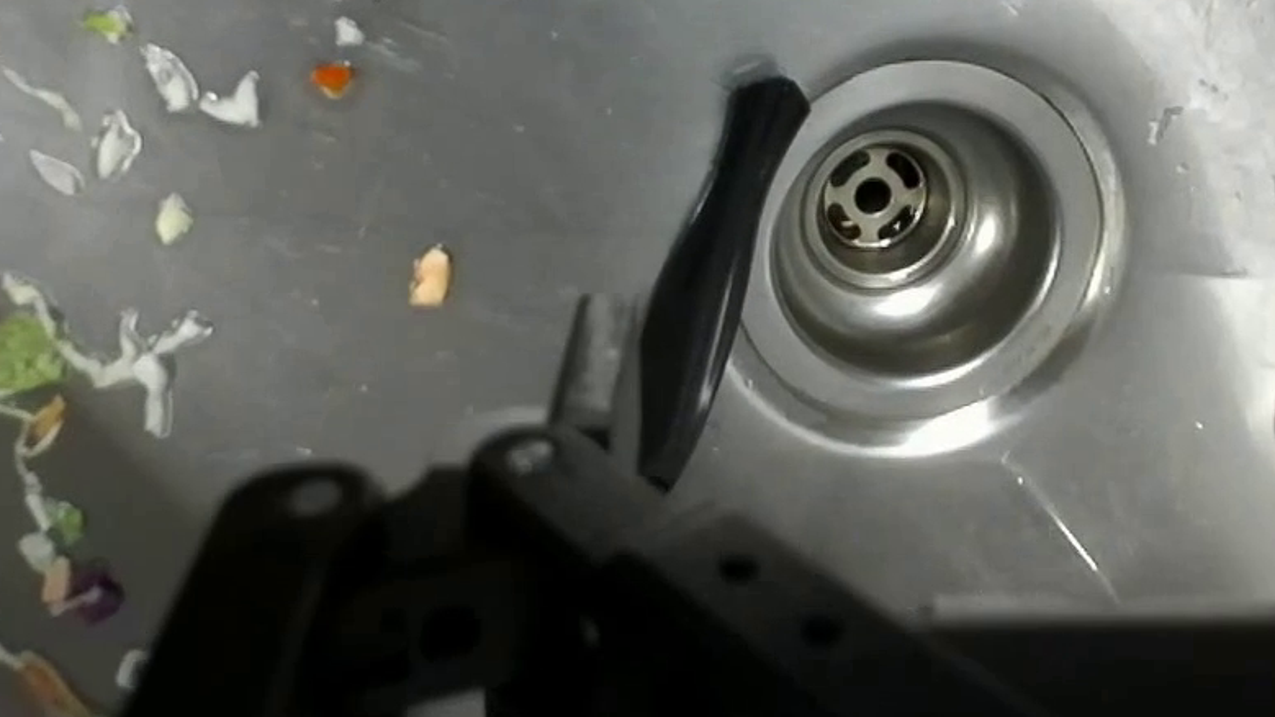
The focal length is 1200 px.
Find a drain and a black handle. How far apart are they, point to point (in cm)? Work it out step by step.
Drain: at (937, 248), depth ≈ 36.6 cm
Black handle: at (696, 302), depth ≈ 34.2 cm
Difference across the image ≈ 7.4 cm
Depth difference = 36.6 − 34.2 = 2.4 cm
Distance = √(difference across the image² + depth difference²) = √(7.4² + 2.4²) = 7.8 cm
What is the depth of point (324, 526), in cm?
10.1
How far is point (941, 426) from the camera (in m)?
0.375
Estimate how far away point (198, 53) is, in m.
0.298
